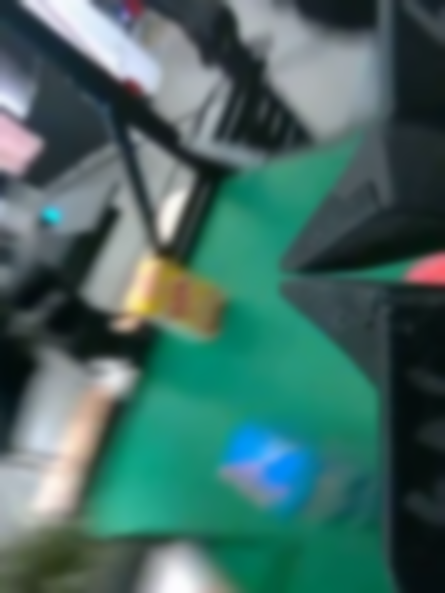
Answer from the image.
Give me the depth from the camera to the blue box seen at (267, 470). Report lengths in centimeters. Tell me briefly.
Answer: It's about 26.9 cm away.
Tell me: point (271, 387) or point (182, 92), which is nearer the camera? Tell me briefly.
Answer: Going with point (271, 387).
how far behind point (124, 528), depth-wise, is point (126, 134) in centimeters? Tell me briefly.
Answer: Point (126, 134) sits 10.4 cm further back.
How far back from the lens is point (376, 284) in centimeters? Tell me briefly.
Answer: Maybe 6.3 cm.
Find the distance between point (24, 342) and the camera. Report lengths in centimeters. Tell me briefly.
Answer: About 29.7 cm.
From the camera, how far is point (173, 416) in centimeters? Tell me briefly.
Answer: I'd say 57.4 cm.
